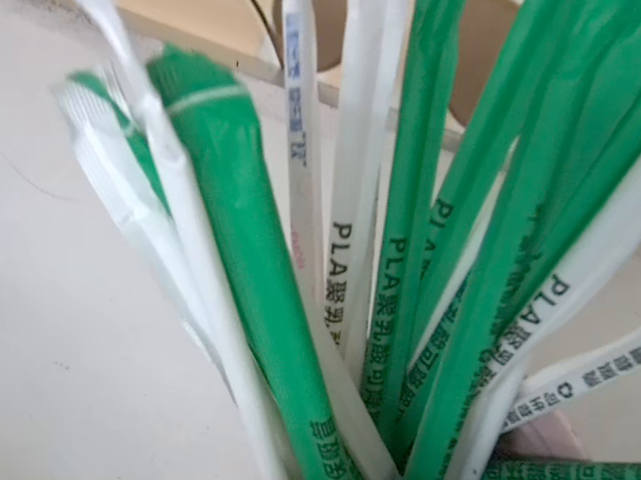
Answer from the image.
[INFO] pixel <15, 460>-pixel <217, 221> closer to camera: pixel <217, 221>
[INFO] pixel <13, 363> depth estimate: 0.292 metres
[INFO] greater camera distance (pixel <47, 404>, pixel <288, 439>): pixel <47, 404>
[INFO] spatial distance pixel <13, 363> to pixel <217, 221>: 0.255 metres
